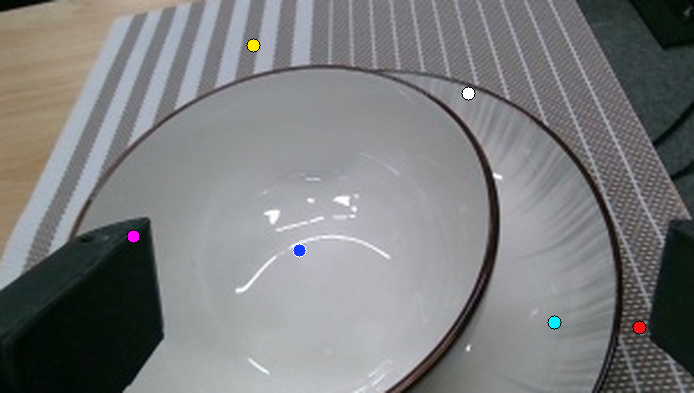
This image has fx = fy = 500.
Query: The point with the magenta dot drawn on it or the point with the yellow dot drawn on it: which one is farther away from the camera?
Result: The point with the yellow dot drawn on it.
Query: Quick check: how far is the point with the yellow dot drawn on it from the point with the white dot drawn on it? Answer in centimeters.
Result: 16.1 cm.
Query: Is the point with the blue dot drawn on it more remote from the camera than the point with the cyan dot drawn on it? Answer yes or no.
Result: Yes.
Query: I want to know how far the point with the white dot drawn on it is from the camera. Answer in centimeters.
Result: 20.6 cm.
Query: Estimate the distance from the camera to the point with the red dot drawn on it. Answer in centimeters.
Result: 16.6 cm.
